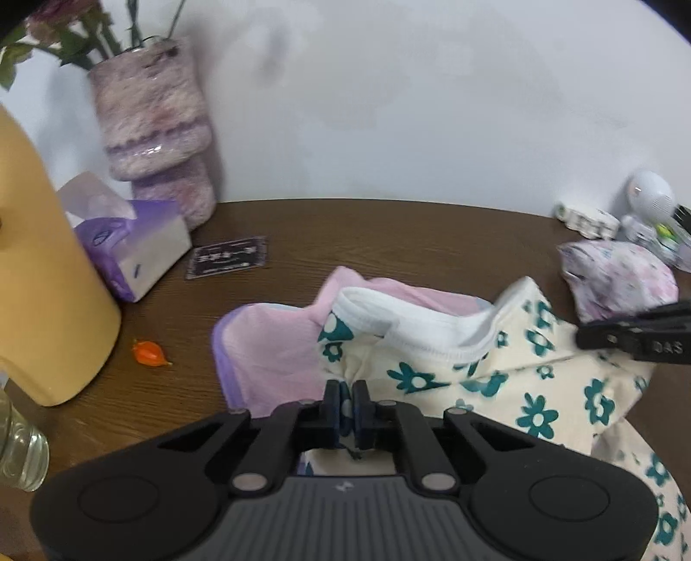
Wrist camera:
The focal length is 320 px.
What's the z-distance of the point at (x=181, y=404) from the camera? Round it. 20 cm.
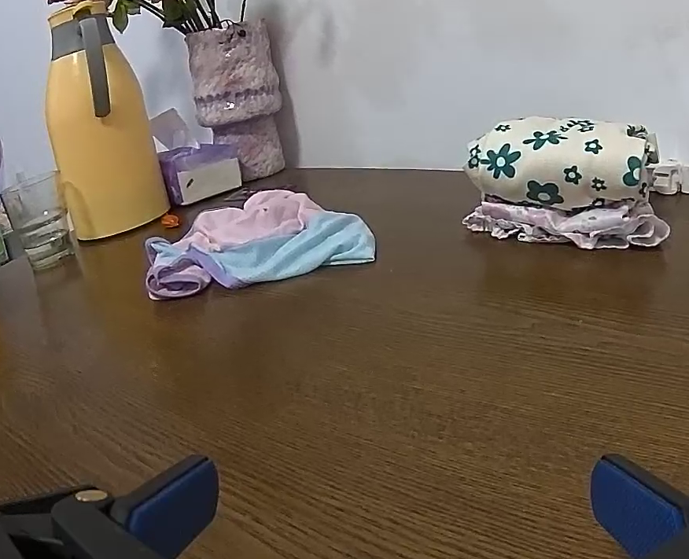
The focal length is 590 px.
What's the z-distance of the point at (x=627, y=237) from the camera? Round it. 43 cm.
